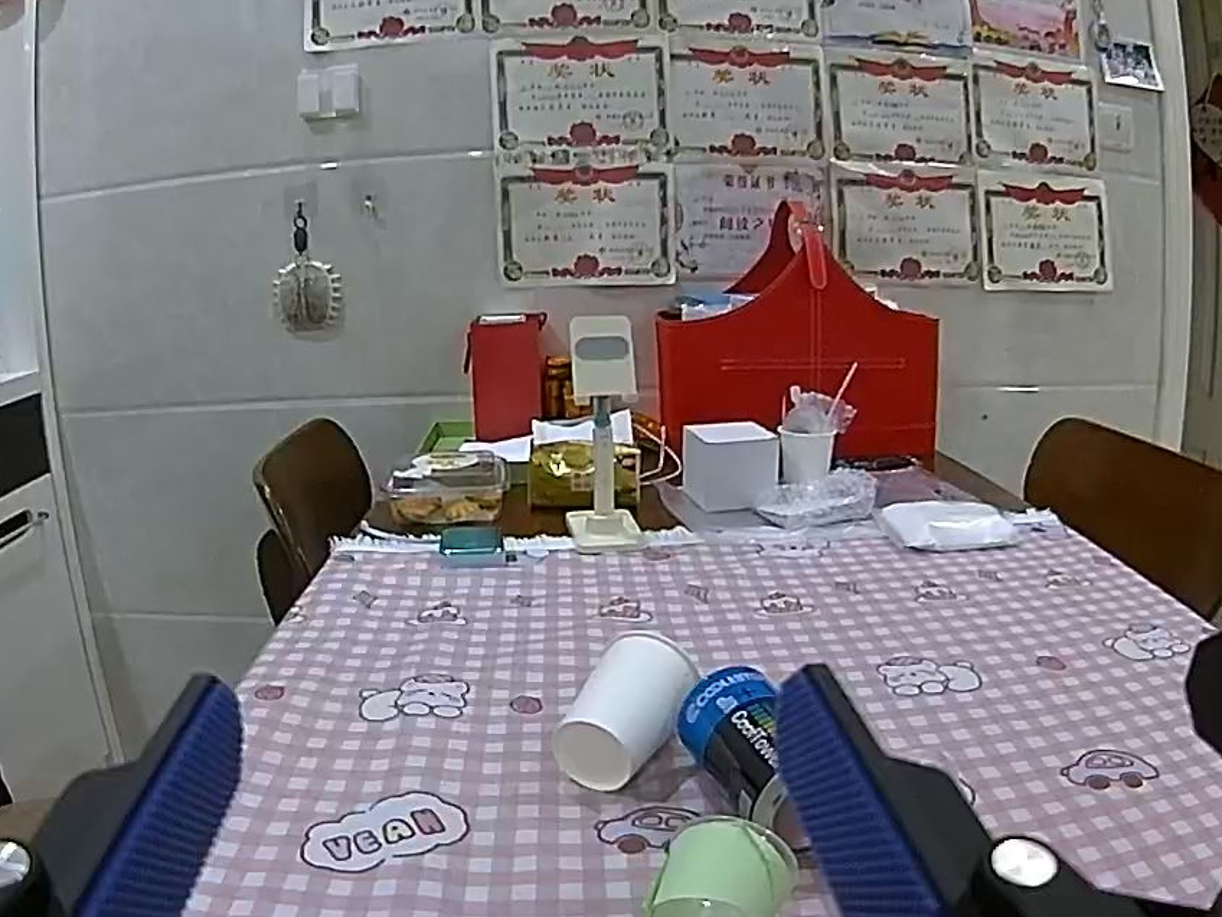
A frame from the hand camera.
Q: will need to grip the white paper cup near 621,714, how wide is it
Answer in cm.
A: 6.1 centimeters, roughly.
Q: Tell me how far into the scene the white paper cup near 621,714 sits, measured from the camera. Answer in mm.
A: Somewhere near 502 millimeters.
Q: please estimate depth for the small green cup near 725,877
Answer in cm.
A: I'd estimate 35.1 centimeters.
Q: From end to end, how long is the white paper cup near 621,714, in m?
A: 0.107 meters or so.
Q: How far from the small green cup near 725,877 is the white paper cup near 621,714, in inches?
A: My estimate is 6.2 inches.
